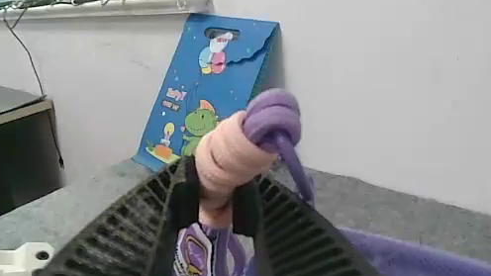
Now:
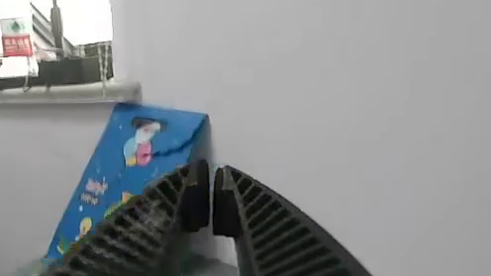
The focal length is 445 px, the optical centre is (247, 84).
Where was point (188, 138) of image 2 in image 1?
[260, 47]
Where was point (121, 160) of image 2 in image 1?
[197, 69]
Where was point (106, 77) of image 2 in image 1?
out of view
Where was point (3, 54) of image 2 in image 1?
out of view
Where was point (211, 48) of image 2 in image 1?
out of view
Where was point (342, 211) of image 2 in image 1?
[418, 117]
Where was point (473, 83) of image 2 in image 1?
out of view
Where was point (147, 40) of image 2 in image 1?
out of view
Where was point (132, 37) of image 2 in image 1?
out of view
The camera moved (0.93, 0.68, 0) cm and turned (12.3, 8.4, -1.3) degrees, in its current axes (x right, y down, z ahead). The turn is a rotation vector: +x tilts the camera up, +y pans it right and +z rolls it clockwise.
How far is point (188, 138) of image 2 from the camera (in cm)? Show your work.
Match in image 1: (260, 47)
Lens distortion: small
Corrected for the turn = (260, 47) rotated by (-12.3, -8.4, 1.3) degrees = (194, 143)
Shift in x = 194 - 188 = 6 px, too small to triangulate
Depth ≈ 62.0 cm
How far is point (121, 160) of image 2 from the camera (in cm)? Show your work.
Match in image 1: (197, 69)
Lens distortion: small
Corrected for the turn = (197, 69) rotated by (-12.3, -8.4, 1.3) degrees = (127, 165)
Shift in x = 127 - 121 = 6 px, too small to triangulate
Depth ≈ 66.7 cm
